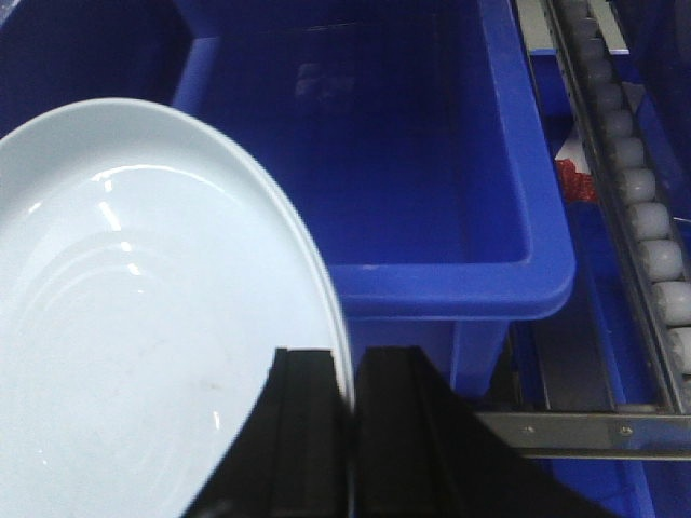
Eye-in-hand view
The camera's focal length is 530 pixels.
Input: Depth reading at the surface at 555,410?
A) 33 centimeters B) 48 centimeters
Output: A
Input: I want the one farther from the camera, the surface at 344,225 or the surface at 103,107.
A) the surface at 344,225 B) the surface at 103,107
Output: A
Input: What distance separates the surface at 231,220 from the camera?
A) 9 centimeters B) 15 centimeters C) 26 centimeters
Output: B
